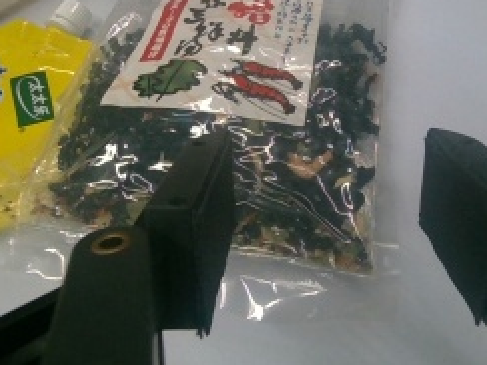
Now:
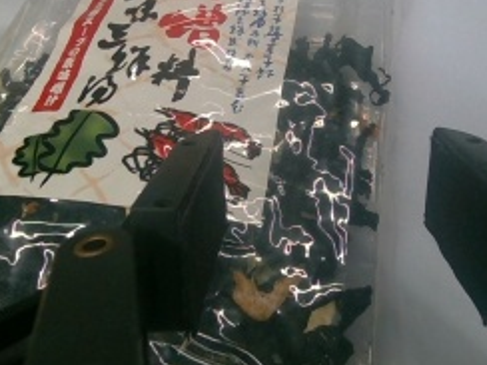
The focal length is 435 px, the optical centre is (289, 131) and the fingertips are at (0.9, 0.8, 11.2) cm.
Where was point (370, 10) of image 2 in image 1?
[372, 7]
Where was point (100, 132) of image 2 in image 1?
[193, 71]
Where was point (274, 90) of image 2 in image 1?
[310, 50]
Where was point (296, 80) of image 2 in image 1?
[323, 49]
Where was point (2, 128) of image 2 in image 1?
[120, 70]
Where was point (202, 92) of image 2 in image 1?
[261, 50]
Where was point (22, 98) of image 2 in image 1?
[131, 53]
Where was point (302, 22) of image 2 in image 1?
[326, 13]
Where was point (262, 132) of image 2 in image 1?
[303, 75]
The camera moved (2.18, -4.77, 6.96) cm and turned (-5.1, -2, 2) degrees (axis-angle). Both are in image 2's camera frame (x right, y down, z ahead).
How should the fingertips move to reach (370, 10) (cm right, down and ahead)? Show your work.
In image 1: (372, 7)
Lens distortion: small
Corrected for the turn = (372, 7) rotated by (5.1, 2, -2) degrees = (385, -40)
Shift in y = -40 - 10 = -50 px
Pixels from centre = -40 - 131 = -171 px
Depth = (focal length * move down - pixels from centre * move ahead) / shift = (435 * (-4.77) - (-171) * 6.96) / (-50) = (-2074.95 - (-1190.16)) / (-50) = -884.79 / (-50) = 17.7 cm
Right of the camera = (x - centre x) * depth / focal length = (370 - 289) * 17.7 / 435 = 3.3 cm
Down from the camera = (y - centre y) * depth / focal length = (10 - 131) * 17.7 / 435 = -4.9 cm
From the fingertips = (right, down, depth) - fingertips = (3.3, -4.9, 17.7) - (0.9, 0.8, 11.2) = (2.4, -5.7, 6.5) cm
Is that point where the fingertips would close? no
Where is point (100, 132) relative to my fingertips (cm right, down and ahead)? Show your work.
In image 1: (193, 71)
Lens distortion: small
Corrected for the turn = (193, 71) rotated by (5.1, 2, -2) degrees = (205, 35)
Shift in x = 205 - 100 = 105 px
Pixels from centre = 205 - 289 = -84 px
Depth = (focal length * move right - pixels from centre * move ahead) / shift = (435 * 2.18 - (-84) * 6.96) / 105 = (948.3 - (-584.64)) / 105 = 1532.94 / 105 = 14.6 cm
Right of the camera = (x - centre x) * depth / focal length = (100 - 289) * 14.6 / 435 = -6.3 cm
Down from the camera = (y - centre y) * depth / focal length = (132 - 131) * 14.6 / 435 = 0.0 cm
From the fingertips = (right, down, depth) - fingertips = (-6.3, 0.0, 14.6) - (0.9, 0.8, 11.2) = (-7.2, -0.8, 3.4) cm
Is that point where the fingertips would close? no
